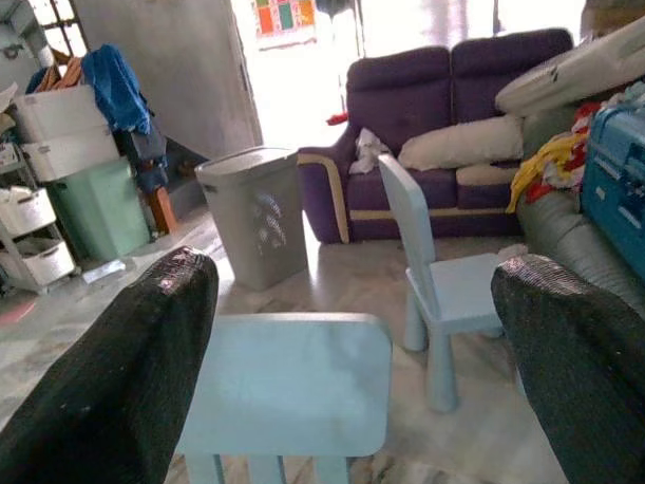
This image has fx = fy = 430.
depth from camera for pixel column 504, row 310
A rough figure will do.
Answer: 10 centimetres
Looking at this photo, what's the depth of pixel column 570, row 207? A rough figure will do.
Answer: 113 centimetres
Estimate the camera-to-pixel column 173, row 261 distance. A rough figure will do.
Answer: 9 centimetres
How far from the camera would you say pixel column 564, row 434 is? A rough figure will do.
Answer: 8 centimetres
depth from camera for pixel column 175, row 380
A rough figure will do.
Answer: 7 centimetres
